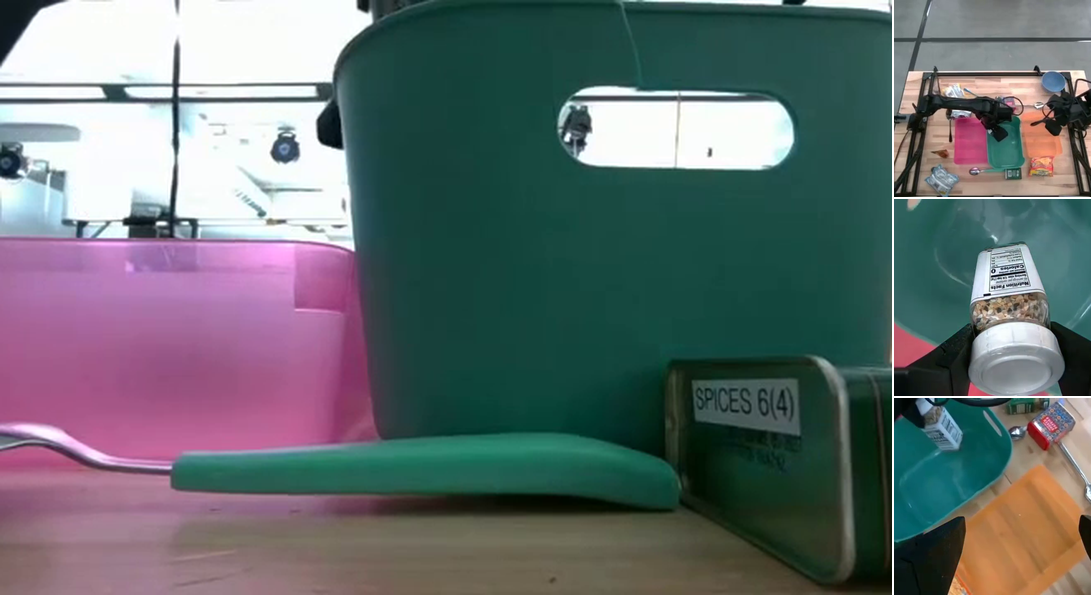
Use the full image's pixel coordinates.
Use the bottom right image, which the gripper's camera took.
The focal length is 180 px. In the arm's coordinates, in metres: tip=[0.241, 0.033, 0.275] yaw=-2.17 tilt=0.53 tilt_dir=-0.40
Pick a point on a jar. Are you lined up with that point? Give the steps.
Jar: pixel (943, 425)
Spot straight below the gripper: (1029, 525)
Gap right in the picture ≈ -0.141 m
Gap up in the picture ≈ 0.162 m
Picture right, in the arm's axes = (cos(yaw), sin(yaw)) = (cos(-2.17), sin(-2.17)) = (-0.564, -0.826)
Picture up, in the arm's axes = (-sin(yaw), cos(yaw)) = (0.826, -0.564)
Move = gap right × picture right + gap up × picture up = -0.141 × (-0.564, -0.826) + 0.162 × (0.826, -0.564) = (0.213, 0.025) m
Target = tip + move = (0.241, 0.033) + (0.213, 0.025) = (0.454, 0.058) m
Distance to move = √(0.213² + 0.025²) = 0.214 m
Lined up (within 0.02 m)? 0.214 ≥ 0.02, so no
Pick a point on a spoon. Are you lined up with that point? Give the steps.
Spoon: pixel (1083, 474)
Spot straight below the gripper: (1029, 525)
Gap right in the picture ≈ 0.120 m
Gap up in the picture ≈ 0.111 m
Picture right, in the arm's axes = (cos(yaw), sin(yaw)) = (cos(-2.17), sin(-2.17)) = (-0.564, -0.826)
Picture up, in the arm's axes = (-sin(yaw), cos(yaw)) = (0.826, -0.564)
Move = gap right × picture right + gap up × picture up = 0.120 × (-0.564, -0.826) + 0.111 × (0.826, -0.564) = (0.024, -0.162) m
Target = tip + move = (0.241, 0.033) + (0.024, -0.162) = (0.265, -0.129) m
Distance to move = √(0.024² + (-0.162)²) = 0.164 m
Lined up (within 0.02 m)? 0.164 ≥ 0.02, so no
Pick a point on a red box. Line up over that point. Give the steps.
Red box: pixel (1051, 423)
Spot straight below the gripper: (1029, 525)
Gap right in the picture ≈ 0.050 m
Gap up in the picture ≈ 0.214 m
Picture right, in the arm's axes = (cos(yaw), sin(yaw)) = (cos(-2.17), sin(-2.17)) = (-0.564, -0.826)
Picture up, in the arm's axes = (-sin(yaw), cos(yaw)) = (0.826, -0.564)
Move = gap right × picture right + gap up × picture up = 0.050 × (-0.564, -0.826) + 0.214 × (0.826, -0.564) = (0.149, -0.162) m
Target = tip + move = (0.241, 0.033) + (0.149, -0.162) = (0.390, -0.129) m
Distance to move = √(0.149² + (-0.162)²) = 0.220 m
Lined up before moving (within 0.02 m)? 0.220 ≥ 0.02, so no
